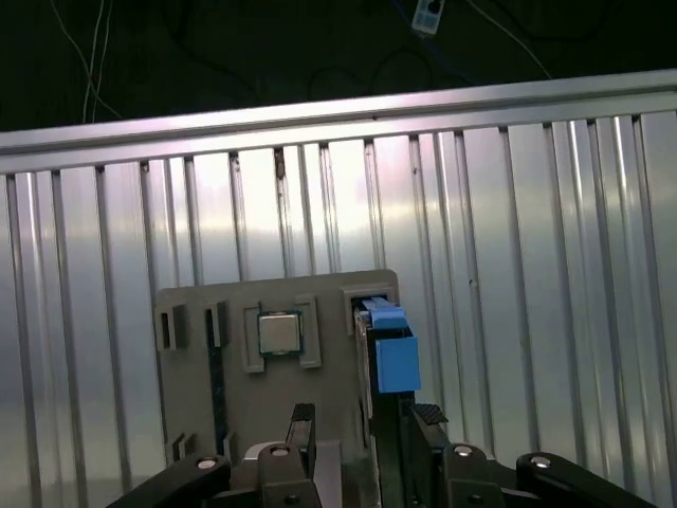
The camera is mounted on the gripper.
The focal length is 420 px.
Would the CPU chip at [280, 333] make it through a 20 millimetres-wide passage? No
Who's closer to the camera, the disk at [390, 355] or the grey holder at [191, 382]? Tell me briefly. The disk.
How far is the disk at [390, 355] to the grey holder at [191, 382]? Tell me briefly. It comes to 221 millimetres.
Find the distance between the ribbed tabletop at [529, 266] and the camera. Tell me briefly. I'd say 368 millimetres.
